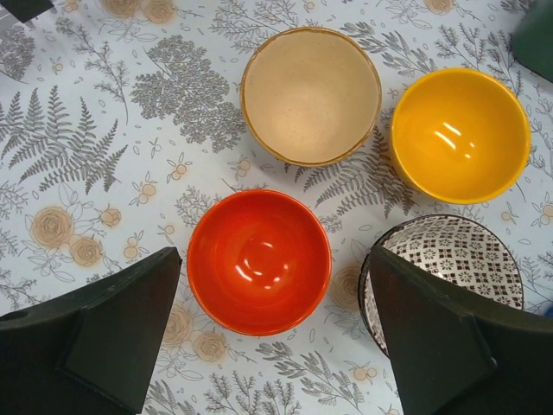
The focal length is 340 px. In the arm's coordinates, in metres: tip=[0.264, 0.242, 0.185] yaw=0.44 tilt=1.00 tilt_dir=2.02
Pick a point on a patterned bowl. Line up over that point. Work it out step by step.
Patterned bowl: pixel (452, 246)
Where the gripper would land: (277, 255)
Gap right in the image ~ 0.141 m
Gap up in the image ~ 0.006 m
Image right, in the arm's axes = (cos(yaw), sin(yaw)) = (cos(0.44), sin(0.44)) = (0.905, 0.426)
Image up, in the arm's axes = (-sin(yaw), cos(yaw)) = (-0.426, 0.905)
Move = gap right * image right + gap up * image up = 0.141 * (0.905, 0.426) + 0.006 * (-0.426, 0.905) = (0.125, 0.065) m
New position = tip + move = (0.264, 0.242) + (0.125, 0.065) = (0.389, 0.307) m
Length of the move = sqrt(0.125**2 + 0.065**2) = 0.141 m
Lined up before moving (within 0.02 m)? 0.141 >= 0.02, so no
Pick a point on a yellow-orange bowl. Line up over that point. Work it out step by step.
Yellow-orange bowl: pixel (461, 129)
Where the gripper would land: (277, 255)
Gap right in the image ~ 0.163 m
Gap up in the image ~ 0.111 m
Image right, in the arm's axes = (cos(yaw), sin(yaw)) = (cos(0.44), sin(0.44)) = (0.905, 0.426)
Image up, in the arm's axes = (-sin(yaw), cos(yaw)) = (-0.426, 0.905)
Move = gap right * image right + gap up * image up = 0.163 * (0.905, 0.426) + 0.111 * (-0.426, 0.905) = (0.100, 0.170) m
New position = tip + move = (0.264, 0.242) + (0.100, 0.170) = (0.364, 0.412) m
Length of the move = sqrt(0.100**2 + 0.170**2) = 0.197 m
Lined up before moving (within 0.02 m)? 0.197 >= 0.02, so no
